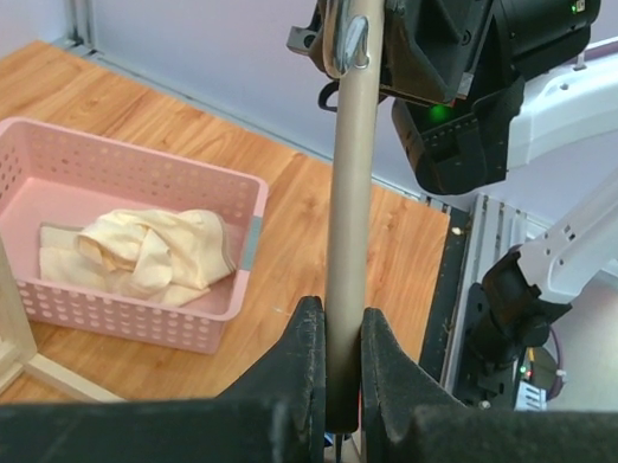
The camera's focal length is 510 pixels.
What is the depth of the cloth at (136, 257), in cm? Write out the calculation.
Physical size ≈ 19.7 cm
Opposite edges: (39, 257), (230, 257)
Apparent size = 230 - 39 = 191 px
Depth = focal length · physical size / apparent size = 510 · 19.7 / 191 = 52.6 cm
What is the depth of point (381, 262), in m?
0.698
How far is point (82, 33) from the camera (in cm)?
85.5
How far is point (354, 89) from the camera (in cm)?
13.1
